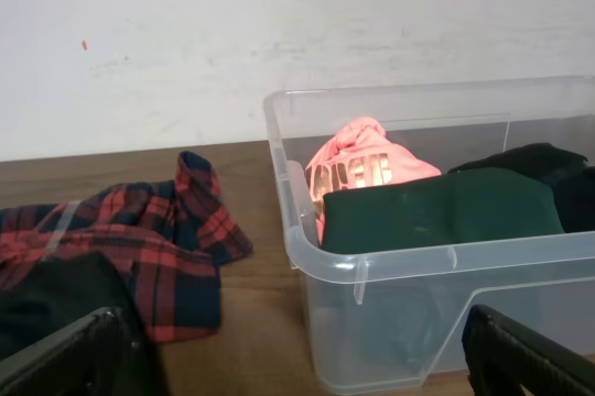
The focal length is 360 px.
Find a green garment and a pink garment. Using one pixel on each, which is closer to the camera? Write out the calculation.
Green garment: pixel (485, 204), depth ≈ 27.3 cm
Pink garment: pixel (360, 161), depth ≈ 36.8 cm
Compare the depths: 27.3 < 36.8
Closer to the camera: green garment
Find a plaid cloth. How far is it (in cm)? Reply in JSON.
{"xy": [159, 226], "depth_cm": 33.5}
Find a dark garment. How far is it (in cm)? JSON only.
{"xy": [68, 287], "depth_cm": 25.1}
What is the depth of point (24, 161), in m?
0.581
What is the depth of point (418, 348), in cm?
22.8
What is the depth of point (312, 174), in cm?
38.1
